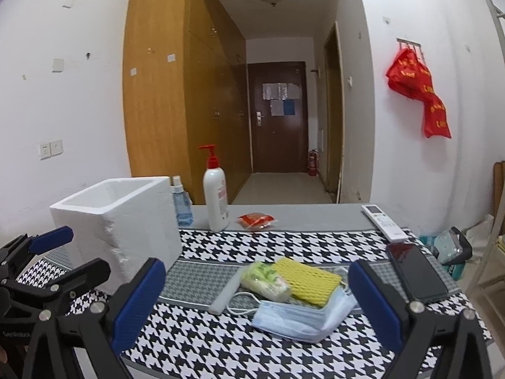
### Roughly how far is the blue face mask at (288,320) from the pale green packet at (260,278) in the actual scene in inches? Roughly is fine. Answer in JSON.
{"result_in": 3}

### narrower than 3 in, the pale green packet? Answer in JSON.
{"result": true}

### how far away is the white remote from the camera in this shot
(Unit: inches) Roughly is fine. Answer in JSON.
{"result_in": 16}

